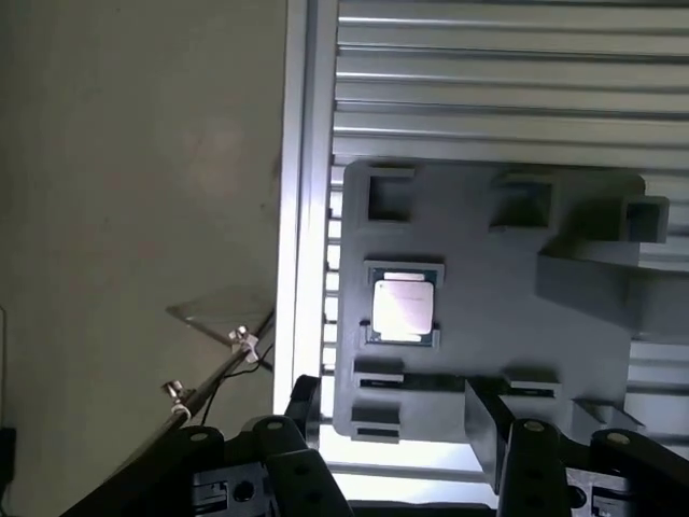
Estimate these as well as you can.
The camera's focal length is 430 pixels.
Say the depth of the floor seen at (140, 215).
I'd estimate 118.2 centimetres.
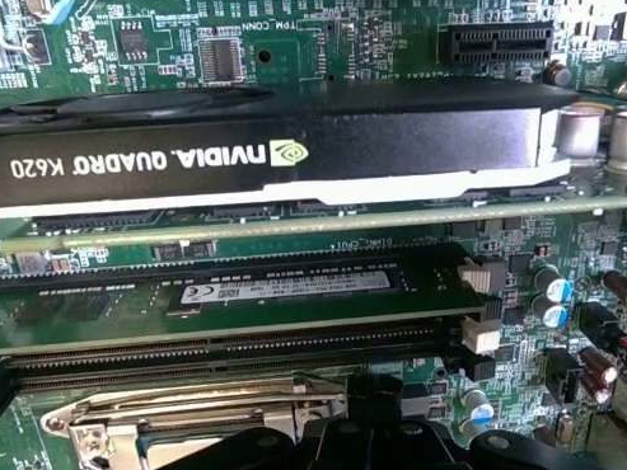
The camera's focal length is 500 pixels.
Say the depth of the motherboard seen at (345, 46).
I'd estimate 12.5 centimetres.
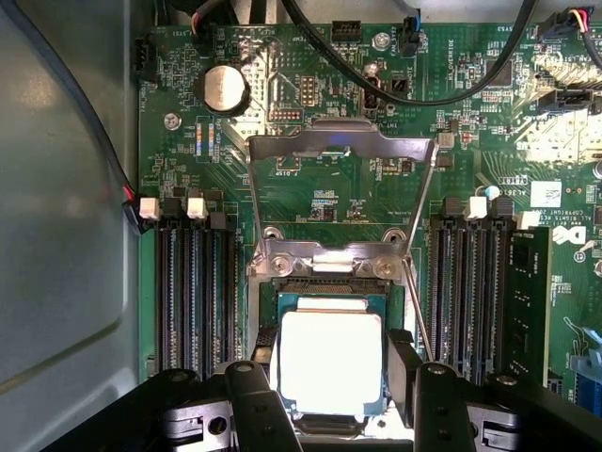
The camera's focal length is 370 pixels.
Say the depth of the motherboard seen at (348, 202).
I'd estimate 16.8 centimetres.
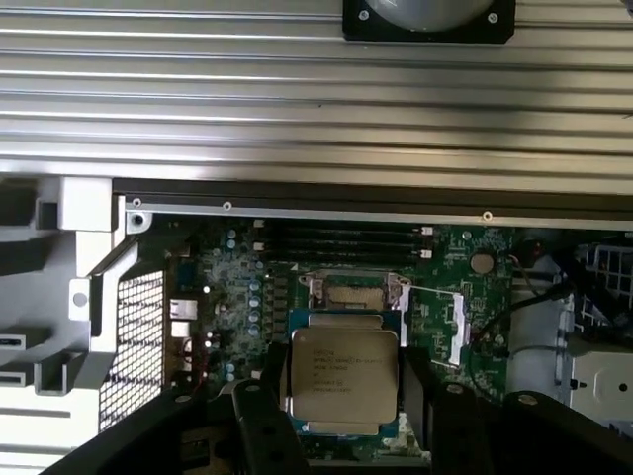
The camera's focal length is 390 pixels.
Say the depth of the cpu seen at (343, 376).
I'd estimate 13.8 centimetres.
